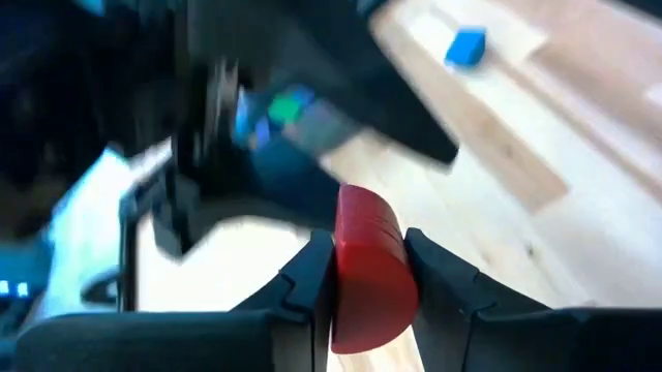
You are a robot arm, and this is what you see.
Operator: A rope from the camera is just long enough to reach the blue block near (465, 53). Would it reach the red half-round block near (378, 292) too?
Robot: yes
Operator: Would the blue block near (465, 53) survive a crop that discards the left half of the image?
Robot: yes
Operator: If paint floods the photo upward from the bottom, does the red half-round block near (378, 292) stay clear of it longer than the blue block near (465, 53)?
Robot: no
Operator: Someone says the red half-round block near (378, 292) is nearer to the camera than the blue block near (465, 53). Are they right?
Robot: yes
